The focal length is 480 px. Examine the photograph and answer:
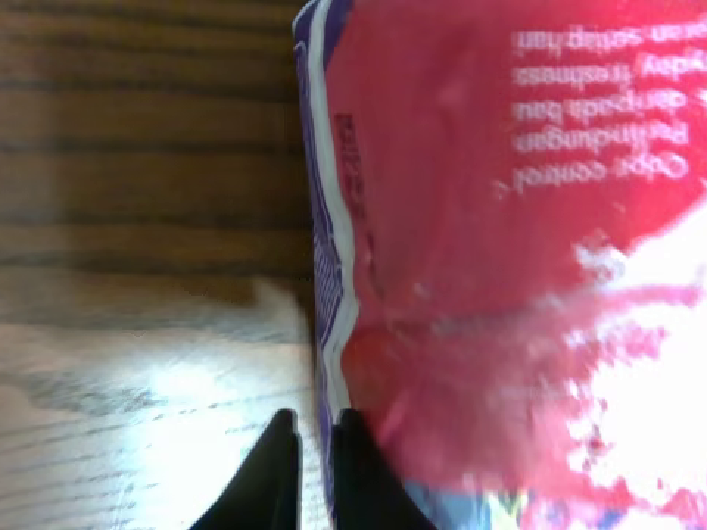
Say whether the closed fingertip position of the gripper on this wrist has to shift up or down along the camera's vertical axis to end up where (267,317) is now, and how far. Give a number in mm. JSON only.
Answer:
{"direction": "up", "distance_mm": 21}

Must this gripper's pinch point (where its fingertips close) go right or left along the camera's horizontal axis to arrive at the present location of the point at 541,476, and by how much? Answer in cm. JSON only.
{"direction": "right", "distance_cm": 3.7}

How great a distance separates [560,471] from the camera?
75mm

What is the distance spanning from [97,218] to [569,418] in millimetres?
97

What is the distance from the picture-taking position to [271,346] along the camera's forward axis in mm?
120

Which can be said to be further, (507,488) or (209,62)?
(209,62)

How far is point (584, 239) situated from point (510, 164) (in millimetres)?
14

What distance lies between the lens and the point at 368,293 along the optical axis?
0.251ft

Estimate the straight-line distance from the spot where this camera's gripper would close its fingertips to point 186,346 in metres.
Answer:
0.039

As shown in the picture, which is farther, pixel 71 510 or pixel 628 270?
pixel 71 510

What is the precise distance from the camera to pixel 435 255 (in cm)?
6.9

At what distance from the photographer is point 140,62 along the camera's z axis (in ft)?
0.314

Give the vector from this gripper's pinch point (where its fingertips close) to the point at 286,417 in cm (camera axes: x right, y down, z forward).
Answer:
(-0.4, -0.6, -0.8)

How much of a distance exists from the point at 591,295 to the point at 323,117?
0.047 m

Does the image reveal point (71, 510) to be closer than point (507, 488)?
No

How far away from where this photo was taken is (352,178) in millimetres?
74

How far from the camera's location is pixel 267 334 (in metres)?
0.119

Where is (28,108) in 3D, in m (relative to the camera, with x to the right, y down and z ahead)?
(-0.066, -0.032, 0.091)

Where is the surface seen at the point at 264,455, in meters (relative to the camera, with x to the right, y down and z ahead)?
(-0.014, 0.029, 0.072)

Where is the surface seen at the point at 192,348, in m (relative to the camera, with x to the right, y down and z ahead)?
(-0.039, 0.020, 0.114)

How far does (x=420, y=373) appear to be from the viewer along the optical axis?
7.5 cm

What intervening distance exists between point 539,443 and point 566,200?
0.037 metres

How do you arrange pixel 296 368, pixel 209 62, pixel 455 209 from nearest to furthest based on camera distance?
pixel 455 209, pixel 209 62, pixel 296 368

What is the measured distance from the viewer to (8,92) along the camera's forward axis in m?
0.089

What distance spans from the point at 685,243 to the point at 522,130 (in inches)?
1.11

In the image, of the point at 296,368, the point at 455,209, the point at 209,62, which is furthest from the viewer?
the point at 296,368

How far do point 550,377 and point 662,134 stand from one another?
0.117 ft
